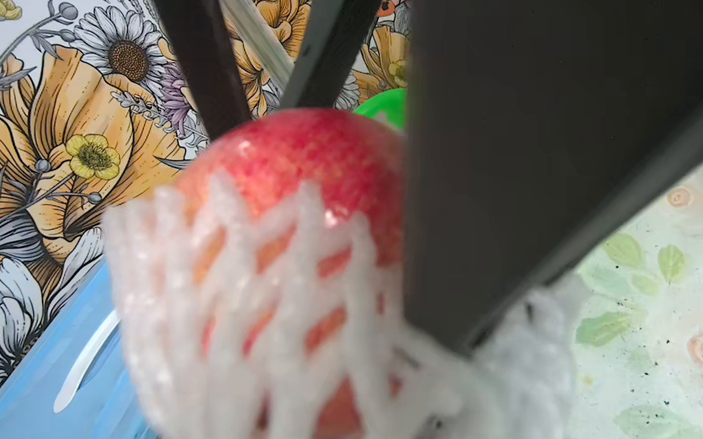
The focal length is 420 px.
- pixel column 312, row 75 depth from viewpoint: 10.2 centimeters
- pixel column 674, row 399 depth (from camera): 29.5 centimeters
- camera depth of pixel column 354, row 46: 10.2 centimeters
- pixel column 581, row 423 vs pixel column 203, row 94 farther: Pixel column 581, row 423
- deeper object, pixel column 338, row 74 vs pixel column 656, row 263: Pixel column 656, row 263
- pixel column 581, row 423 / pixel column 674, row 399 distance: 7.3 centimeters
